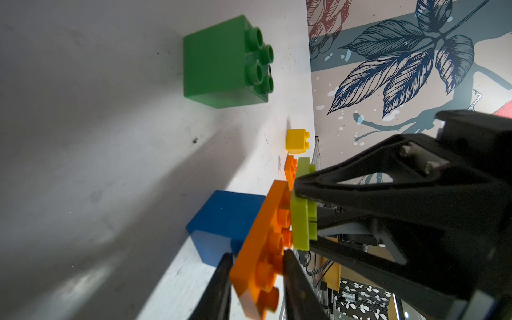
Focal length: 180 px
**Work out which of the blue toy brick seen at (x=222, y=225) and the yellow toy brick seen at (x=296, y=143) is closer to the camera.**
Pretty sure it's the blue toy brick.

